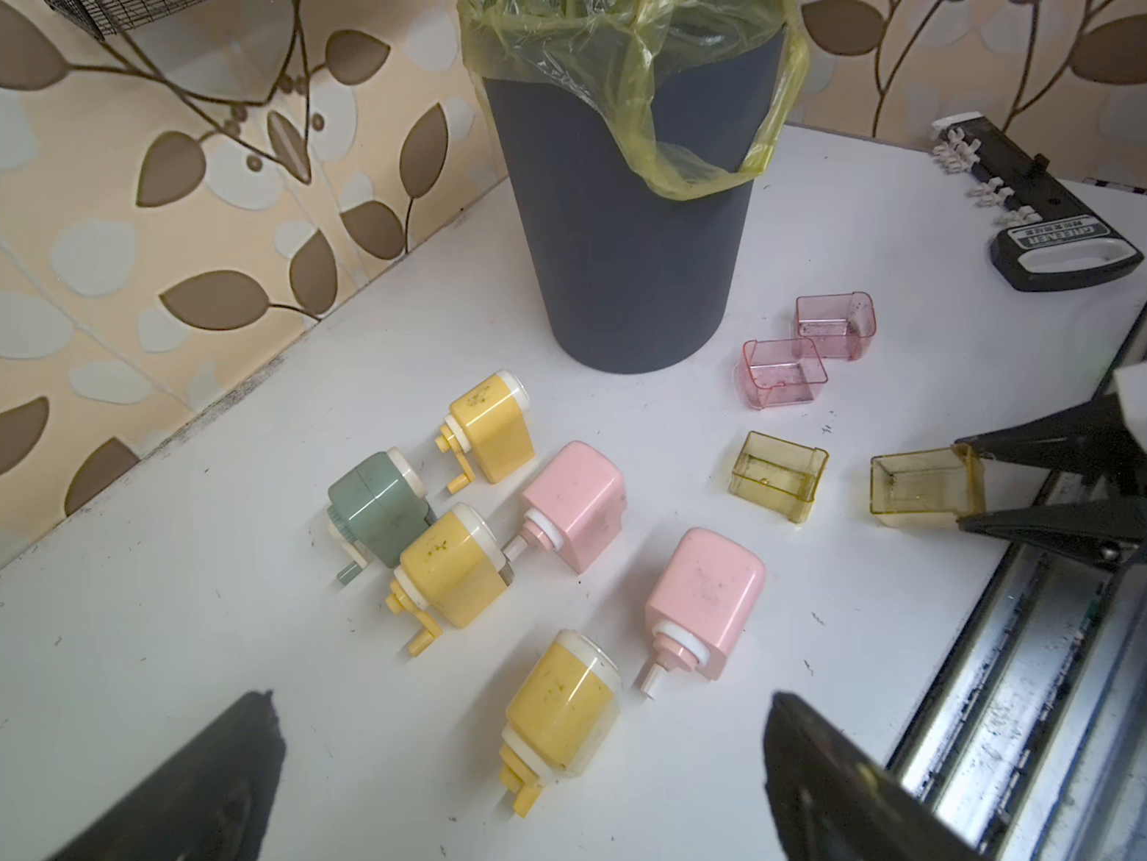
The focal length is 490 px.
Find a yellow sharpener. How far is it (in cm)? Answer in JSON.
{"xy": [451, 574], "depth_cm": 33.9}
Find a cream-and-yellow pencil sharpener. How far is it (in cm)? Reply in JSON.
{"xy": [486, 424], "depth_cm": 40.6}
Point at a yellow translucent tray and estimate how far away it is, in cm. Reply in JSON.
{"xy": [779, 470], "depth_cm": 40.5}
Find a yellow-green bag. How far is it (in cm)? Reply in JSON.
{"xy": [598, 47], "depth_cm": 26.6}
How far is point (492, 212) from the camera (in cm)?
71.8
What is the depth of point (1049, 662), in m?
0.305
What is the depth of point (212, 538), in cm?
49.7
